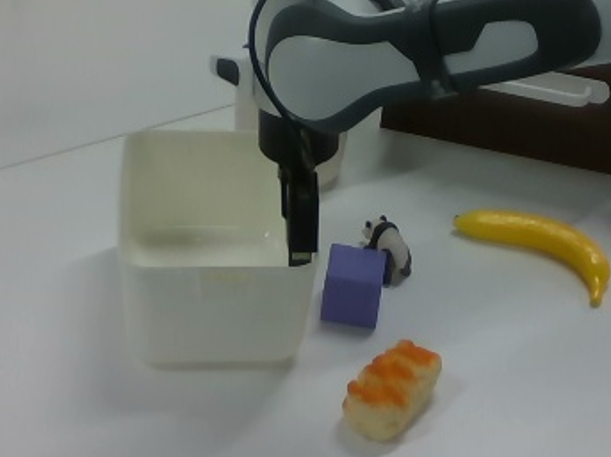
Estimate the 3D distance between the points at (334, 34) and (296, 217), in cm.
24.4
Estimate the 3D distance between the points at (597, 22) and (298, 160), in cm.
35.3
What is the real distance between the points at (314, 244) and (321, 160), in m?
0.075
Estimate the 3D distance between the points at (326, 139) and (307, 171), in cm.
3.5
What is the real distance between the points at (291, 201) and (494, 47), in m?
0.305
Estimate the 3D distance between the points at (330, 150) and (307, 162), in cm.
2.4
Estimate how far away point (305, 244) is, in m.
0.978
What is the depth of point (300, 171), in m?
0.971
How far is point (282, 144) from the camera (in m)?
0.959
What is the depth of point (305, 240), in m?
0.983
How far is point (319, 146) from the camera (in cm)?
96.2
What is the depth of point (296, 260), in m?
1.007
